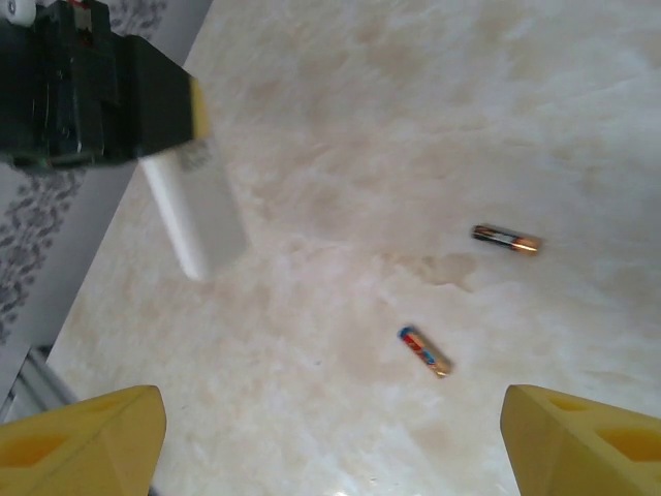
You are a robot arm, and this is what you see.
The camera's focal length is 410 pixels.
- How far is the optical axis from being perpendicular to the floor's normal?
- 51 deg
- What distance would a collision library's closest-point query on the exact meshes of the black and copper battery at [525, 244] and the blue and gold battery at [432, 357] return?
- 7.7 cm
